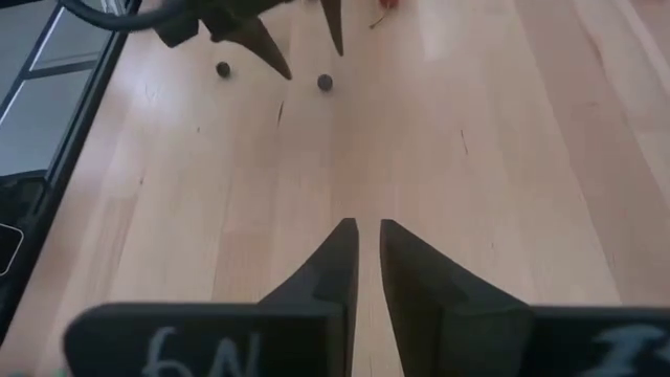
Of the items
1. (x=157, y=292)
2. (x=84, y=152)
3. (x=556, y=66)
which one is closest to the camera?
(x=157, y=292)

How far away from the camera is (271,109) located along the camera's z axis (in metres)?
0.34

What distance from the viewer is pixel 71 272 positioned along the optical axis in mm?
299

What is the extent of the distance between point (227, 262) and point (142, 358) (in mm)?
252

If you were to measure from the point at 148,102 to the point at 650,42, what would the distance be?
495mm

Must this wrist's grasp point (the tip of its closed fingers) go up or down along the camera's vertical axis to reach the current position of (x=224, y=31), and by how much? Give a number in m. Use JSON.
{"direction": "up", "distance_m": 0.132}

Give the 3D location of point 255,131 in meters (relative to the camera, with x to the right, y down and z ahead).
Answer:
(-0.077, -0.054, 0.332)

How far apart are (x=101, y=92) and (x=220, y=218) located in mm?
263

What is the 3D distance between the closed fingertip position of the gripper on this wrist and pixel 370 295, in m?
0.14

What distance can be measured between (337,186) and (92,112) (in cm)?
31.9

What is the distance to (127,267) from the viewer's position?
0.952 feet

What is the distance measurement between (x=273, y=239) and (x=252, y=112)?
141mm

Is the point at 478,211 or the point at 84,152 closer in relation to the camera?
the point at 478,211

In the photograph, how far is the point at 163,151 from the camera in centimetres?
34.5

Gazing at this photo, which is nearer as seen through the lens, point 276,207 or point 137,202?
point 276,207

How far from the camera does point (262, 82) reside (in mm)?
361

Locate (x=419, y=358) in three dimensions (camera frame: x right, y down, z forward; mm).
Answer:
(18, 37, 72)

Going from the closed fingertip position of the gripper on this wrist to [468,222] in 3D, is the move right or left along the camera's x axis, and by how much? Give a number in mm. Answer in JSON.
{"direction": "right", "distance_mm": 88}

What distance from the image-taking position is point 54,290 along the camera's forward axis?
0.29 meters

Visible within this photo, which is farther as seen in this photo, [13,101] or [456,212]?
[13,101]

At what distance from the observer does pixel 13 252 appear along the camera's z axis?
0.31 metres

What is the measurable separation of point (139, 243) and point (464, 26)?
0.37m

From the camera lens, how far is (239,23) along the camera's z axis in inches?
9.66

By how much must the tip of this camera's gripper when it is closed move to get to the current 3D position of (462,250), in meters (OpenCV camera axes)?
(0.081, 0.027, 0.133)

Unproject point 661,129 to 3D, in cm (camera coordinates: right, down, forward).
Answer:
(24.6, -4.3, 25.3)

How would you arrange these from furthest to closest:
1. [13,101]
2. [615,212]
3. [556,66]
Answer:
[13,101] → [556,66] → [615,212]

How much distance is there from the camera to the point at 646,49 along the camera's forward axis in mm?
285
